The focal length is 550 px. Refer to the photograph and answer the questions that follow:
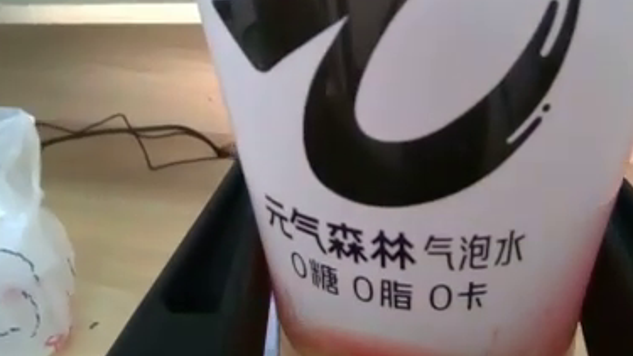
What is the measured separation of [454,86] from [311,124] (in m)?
0.018

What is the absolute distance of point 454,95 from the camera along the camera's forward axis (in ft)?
0.194

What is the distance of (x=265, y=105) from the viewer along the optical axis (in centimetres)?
6.9

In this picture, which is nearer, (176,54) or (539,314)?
(539,314)

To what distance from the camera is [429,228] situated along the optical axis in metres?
0.069

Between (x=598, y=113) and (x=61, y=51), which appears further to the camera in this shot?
(x=61, y=51)

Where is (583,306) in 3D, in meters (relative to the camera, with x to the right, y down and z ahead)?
(0.047, 0.023, 0.093)

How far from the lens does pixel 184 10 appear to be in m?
0.520

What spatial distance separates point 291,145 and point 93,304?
386 millimetres

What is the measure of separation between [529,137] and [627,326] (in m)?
0.039

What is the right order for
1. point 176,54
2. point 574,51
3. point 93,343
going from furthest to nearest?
point 176,54 > point 93,343 > point 574,51

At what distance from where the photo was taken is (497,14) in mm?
54

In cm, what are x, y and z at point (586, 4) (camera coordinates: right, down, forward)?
(2.8, -1.8, 5.3)

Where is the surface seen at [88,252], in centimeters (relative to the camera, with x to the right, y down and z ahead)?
(-18.8, 6.2, 48.1)

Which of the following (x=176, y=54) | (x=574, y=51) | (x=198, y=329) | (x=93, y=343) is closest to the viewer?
(x=574, y=51)

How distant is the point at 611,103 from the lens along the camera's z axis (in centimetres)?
6.2

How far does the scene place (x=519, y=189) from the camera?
2.60 inches

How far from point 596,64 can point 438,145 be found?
0.065ft

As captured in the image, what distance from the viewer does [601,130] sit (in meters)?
0.064

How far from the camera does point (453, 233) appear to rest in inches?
2.73

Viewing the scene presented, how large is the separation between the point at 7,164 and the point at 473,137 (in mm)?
436

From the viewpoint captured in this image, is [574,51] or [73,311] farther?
[73,311]

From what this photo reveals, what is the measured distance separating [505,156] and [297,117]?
25mm
